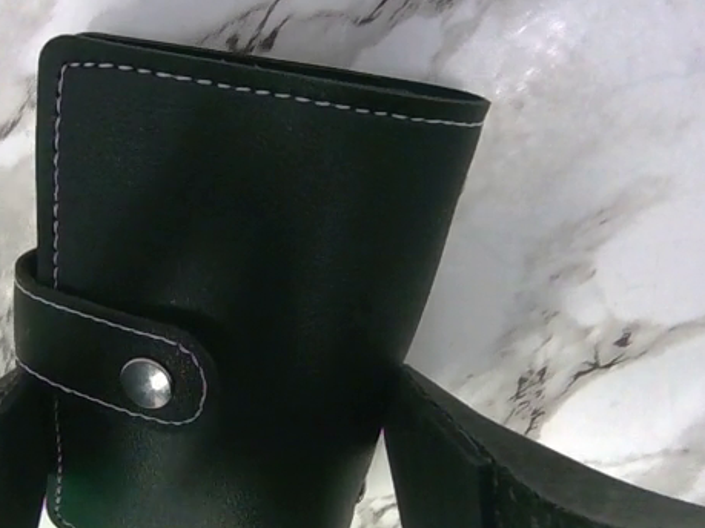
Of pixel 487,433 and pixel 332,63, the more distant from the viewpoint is pixel 332,63.
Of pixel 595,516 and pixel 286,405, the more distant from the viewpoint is pixel 286,405.
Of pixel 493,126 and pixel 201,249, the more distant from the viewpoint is pixel 493,126.
